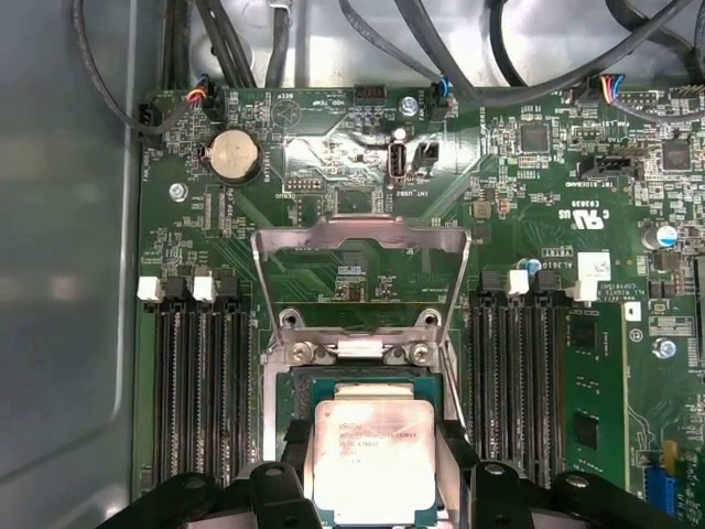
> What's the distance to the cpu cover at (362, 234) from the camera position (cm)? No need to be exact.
18 cm
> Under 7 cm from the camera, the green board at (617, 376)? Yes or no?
no
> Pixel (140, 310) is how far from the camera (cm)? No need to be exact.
17 cm
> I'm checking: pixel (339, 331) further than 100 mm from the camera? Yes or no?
yes
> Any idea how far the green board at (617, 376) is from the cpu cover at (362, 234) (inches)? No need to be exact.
4 in
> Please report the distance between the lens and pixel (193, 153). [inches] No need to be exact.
7 in
